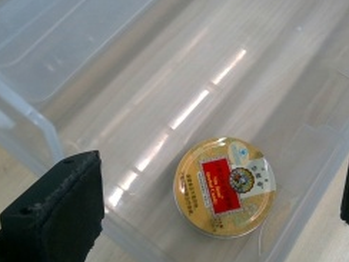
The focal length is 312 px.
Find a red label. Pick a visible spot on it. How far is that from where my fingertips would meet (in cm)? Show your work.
Where the fingertips would meet: pixel (222, 169), depth ≈ 11.4 cm
Red label: pixel (225, 188), depth ≈ 21.2 cm
Ahead = object depth − fingertip depth = 21.2 − 11.4 = 9.8 cm
Right of the fingertips ≈ 1.0 cm
Down from the fingertips ≈ 1.9 cm
Total distance = √(ahead² + right² + down²) = √(9.8² + 1.0² + 1.9²) = 10.0 cm
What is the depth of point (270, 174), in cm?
21.6
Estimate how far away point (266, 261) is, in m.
0.220
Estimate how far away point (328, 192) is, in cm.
24.0
